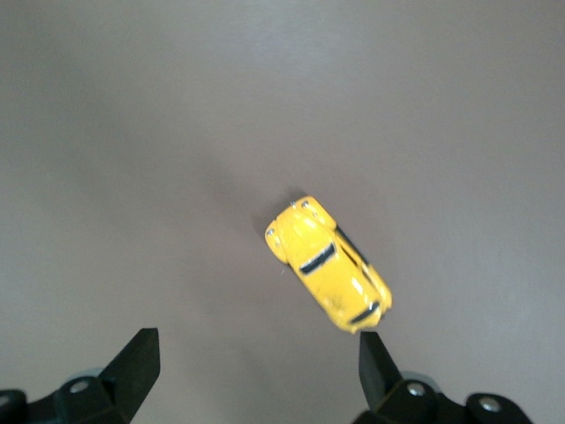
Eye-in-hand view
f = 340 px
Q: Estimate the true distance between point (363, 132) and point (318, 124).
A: 3.3 cm
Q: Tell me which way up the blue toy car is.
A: The toy car is yellow, not blue, and it is upright with its roof facing the camera.
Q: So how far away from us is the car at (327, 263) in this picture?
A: 22.4 cm
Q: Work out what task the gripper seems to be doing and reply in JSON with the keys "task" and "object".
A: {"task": "reaching to pick up an object", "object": "toy car"}
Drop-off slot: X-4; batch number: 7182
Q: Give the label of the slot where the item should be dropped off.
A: The item should go to slot X-4.
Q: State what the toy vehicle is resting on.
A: The toy car is on a plain grey surface.
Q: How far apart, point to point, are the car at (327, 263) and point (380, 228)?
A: 5.6 cm
